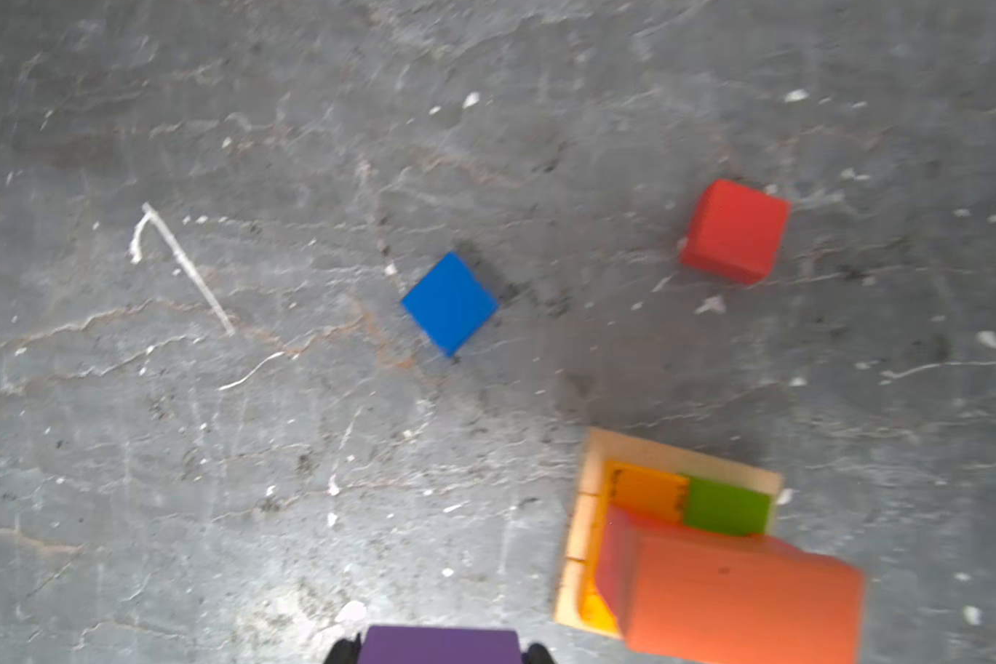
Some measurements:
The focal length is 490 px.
(1) In the frame, is the blue cube at 452,305 to the right or to the left of the red cube at 738,223?
a: right
b: left
Solution: b
(2) width of the red cube at 738,223 less than 6 centimetres?
a: No
b: Yes
Solution: b
(3) Would you say the blue cube at 452,305 is narrower than 5 centimetres?
a: Yes
b: No
Solution: a
